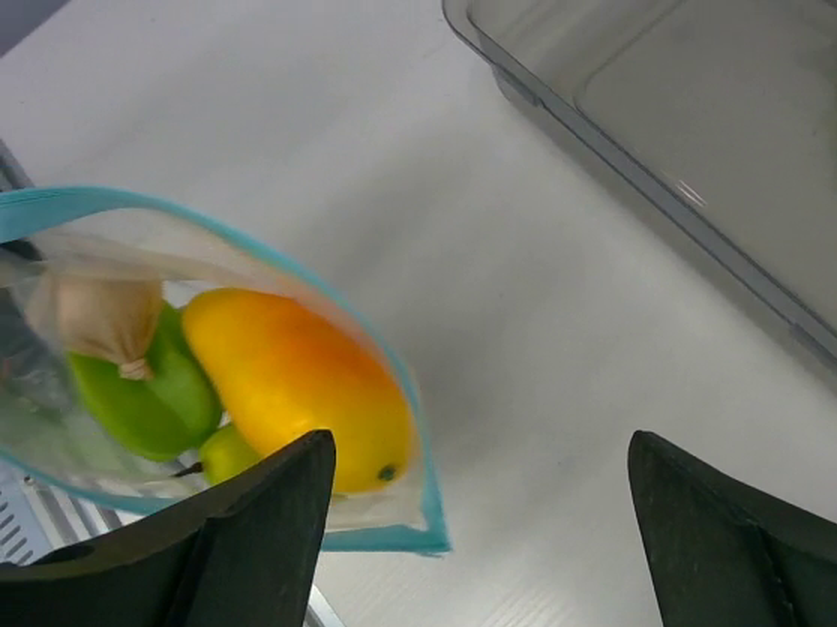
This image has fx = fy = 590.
To make the yellow fruit seen at 288,374's bounding box enclose the green fruit seen at 161,416 as well, do you extend it on the left or right side? Left.
To give the yellow fruit seen at 288,374 more sideways clearance from the green fruit seen at 161,416, which way should the yellow fruit seen at 288,374 be slid in the image, right or left? Right.
